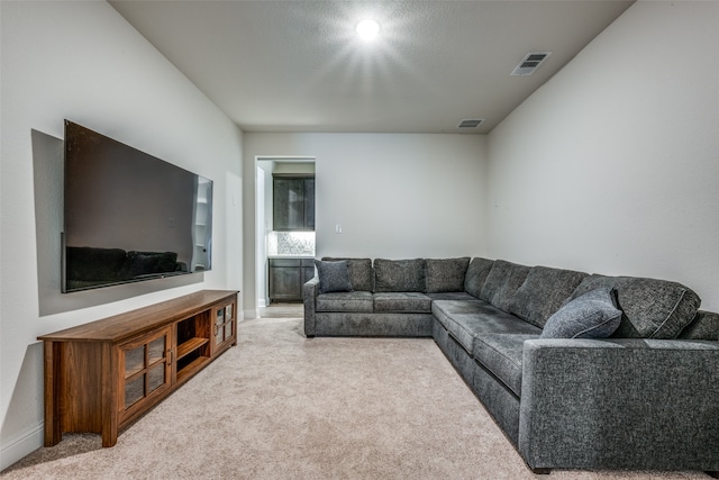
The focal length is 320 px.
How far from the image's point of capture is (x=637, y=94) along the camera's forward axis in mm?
2166

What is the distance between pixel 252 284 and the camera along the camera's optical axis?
4738 mm

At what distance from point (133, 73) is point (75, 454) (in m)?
2.51

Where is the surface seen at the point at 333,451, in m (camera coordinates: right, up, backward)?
(-0.14, -1.14, -1.74)

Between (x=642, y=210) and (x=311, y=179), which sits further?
(x=311, y=179)

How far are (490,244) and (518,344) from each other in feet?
9.34

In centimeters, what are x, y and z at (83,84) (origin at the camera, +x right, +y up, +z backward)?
(-172, 97, -203)

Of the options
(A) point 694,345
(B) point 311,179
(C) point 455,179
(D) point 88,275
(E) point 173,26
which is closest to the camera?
(A) point 694,345

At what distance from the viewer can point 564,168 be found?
297cm

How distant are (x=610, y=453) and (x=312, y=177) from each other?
511 centimetres

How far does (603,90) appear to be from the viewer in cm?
247

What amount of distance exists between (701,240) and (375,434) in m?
2.10

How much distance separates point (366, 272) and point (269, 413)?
8.15 feet

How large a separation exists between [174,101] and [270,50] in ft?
3.48

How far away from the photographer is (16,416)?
1.63 m

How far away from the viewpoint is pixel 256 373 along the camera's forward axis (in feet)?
9.07

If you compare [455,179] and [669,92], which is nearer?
[669,92]

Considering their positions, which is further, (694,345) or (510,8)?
(510,8)

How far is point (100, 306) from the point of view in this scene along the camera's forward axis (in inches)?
83.9

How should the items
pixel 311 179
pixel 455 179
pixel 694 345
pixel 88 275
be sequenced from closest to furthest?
pixel 694 345 → pixel 88 275 → pixel 455 179 → pixel 311 179

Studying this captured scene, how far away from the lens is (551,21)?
7.61 feet

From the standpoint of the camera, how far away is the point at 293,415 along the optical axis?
6.91 ft

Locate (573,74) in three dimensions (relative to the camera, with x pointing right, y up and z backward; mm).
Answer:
(1850, 1427, -2801)
